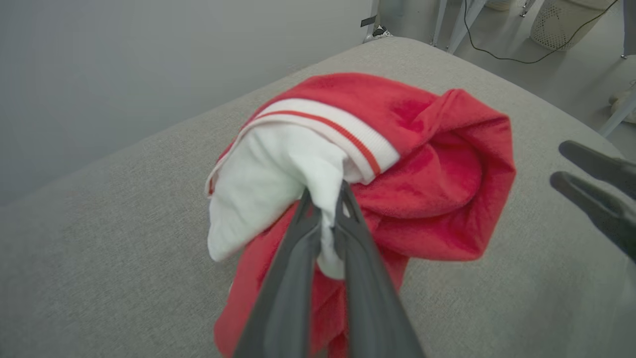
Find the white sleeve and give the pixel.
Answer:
[278, 169]

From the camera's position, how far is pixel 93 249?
20.1cm

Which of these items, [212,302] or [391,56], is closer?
[212,302]

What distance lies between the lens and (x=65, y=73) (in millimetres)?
350

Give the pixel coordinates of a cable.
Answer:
(499, 58)

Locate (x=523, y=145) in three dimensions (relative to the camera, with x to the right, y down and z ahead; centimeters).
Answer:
(27.6, -3.4, 31.5)

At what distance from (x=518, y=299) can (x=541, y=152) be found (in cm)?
21.2

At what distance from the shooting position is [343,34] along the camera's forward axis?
0.68 m

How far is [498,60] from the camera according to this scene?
1.44m

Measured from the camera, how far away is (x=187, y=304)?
179 millimetres

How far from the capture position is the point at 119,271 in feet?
0.63

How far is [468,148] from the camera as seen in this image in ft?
0.41

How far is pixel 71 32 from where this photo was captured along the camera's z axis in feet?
1.06

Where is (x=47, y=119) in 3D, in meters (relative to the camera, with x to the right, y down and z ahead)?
(-0.437, -0.085, 0.369)

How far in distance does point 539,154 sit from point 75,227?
20.87 inches

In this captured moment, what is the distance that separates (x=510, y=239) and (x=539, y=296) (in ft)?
0.17

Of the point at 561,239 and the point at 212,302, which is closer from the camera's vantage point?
the point at 212,302

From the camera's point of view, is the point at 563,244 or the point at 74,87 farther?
the point at 74,87

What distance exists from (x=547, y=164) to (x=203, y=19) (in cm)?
58.0
